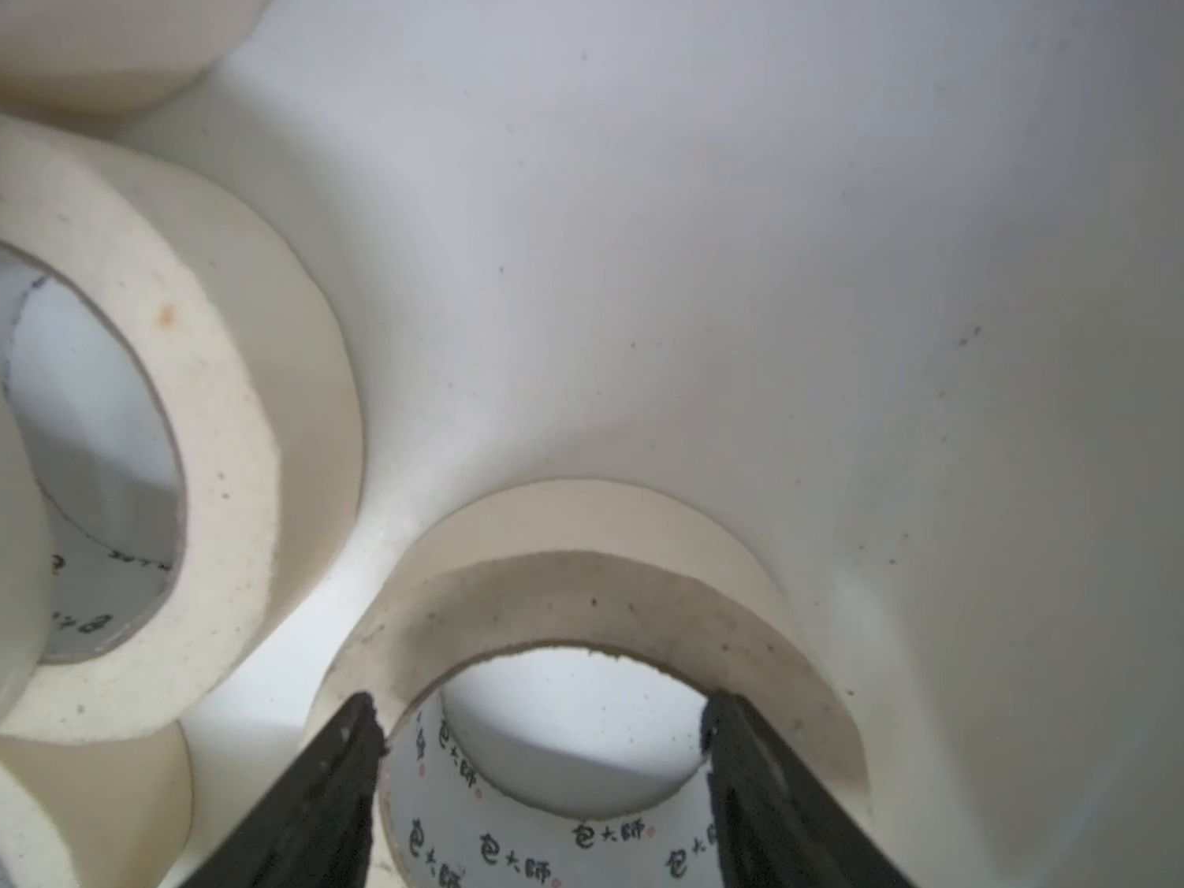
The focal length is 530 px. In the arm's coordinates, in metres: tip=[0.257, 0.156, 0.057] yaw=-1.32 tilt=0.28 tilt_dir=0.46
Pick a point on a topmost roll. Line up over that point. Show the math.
Topmost roll: pixel (90, 36)
Spot straight below the gripper: (559, 600)
Error right in the picture ≈ -0.085 m
Error up in the picture ≈ 0.114 m
Picture right, in the arm's axes = (cos(yaw), sin(yaw)) = (cos(-1.32), sin(-1.32)) = (0.248, -0.969)
Picture up, in the arm's axes = (-sin(yaw), cos(yaw)) = (0.969, 0.248)
Move = error right · picture right + error up · picture up = -0.085 · (0.248, -0.969) + 0.114 · (0.969, 0.248) = (0.089, 0.111) m
Target = tip + move = (0.257, 0.156) + (0.089, 0.111) = (0.346, 0.267) m
Length of the move = √(0.089² + 0.111²) = 0.142 m
Lined up already (within 0.02 m)? 0.142 ≥ 0.02, so no
